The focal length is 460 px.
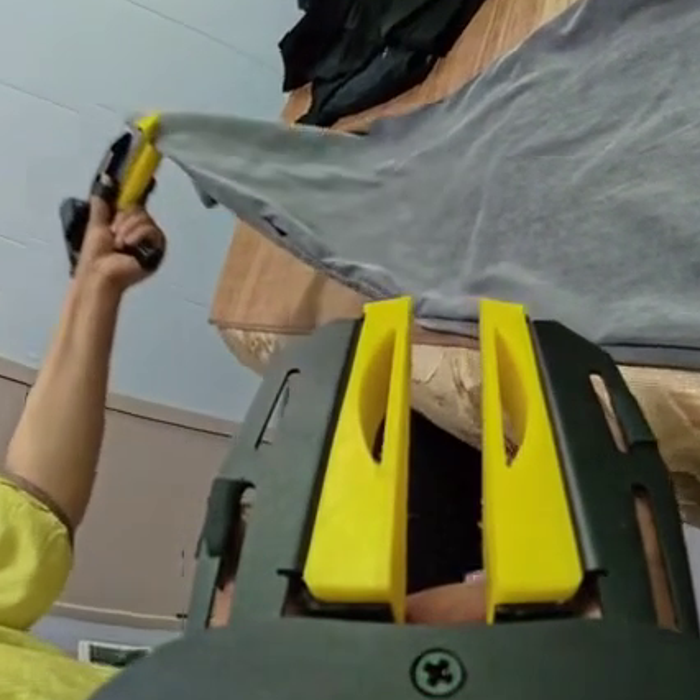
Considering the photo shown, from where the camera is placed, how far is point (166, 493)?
1.72 metres

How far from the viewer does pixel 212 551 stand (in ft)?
0.24

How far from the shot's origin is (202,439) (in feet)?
5.77

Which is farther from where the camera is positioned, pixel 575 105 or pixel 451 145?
pixel 451 145

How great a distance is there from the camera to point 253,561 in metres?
0.07

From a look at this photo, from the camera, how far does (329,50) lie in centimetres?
94.9

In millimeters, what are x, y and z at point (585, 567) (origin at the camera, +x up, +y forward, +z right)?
(-33, 58, 34)

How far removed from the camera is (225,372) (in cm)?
179.1

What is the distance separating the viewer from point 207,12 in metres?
1.50

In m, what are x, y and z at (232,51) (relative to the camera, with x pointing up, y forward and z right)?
(1.161, 1.581, -0.517)

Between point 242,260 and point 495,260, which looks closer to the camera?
point 495,260

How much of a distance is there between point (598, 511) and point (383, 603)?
37mm

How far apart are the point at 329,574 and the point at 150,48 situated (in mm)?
1969

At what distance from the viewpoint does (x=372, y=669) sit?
1.87 inches

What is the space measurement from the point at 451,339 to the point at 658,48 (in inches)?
10.67

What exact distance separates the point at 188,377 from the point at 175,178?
29.11 inches

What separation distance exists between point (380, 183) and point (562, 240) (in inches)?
12.11

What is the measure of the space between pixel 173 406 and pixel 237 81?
1273 mm

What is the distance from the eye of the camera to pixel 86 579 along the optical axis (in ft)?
5.28

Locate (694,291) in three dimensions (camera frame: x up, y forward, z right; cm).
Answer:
(2.9, 18.4, 17.1)

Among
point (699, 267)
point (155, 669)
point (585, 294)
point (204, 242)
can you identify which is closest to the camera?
point (155, 669)

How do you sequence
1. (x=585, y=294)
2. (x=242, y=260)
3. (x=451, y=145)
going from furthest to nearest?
(x=242, y=260) → (x=451, y=145) → (x=585, y=294)

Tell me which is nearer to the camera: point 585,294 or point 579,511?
point 579,511
